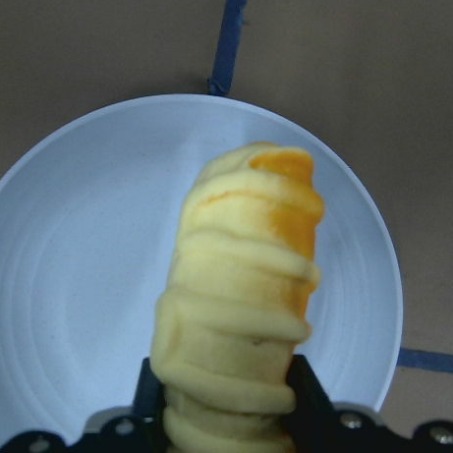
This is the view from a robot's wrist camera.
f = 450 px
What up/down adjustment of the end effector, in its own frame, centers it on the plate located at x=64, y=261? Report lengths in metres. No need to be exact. In end-effector coordinates, the vertical delta from the gripper's pointing axis to the plate located at x=64, y=261 is 0.03 meters up.
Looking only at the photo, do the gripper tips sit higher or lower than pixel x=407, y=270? In the photo, the gripper tips appear lower than pixel x=407, y=270.
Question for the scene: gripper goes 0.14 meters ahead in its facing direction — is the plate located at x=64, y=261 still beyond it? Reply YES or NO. NO.
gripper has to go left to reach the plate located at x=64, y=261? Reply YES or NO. YES.
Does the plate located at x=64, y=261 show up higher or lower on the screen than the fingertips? In the image, the plate located at x=64, y=261 appears higher than the fingertips.
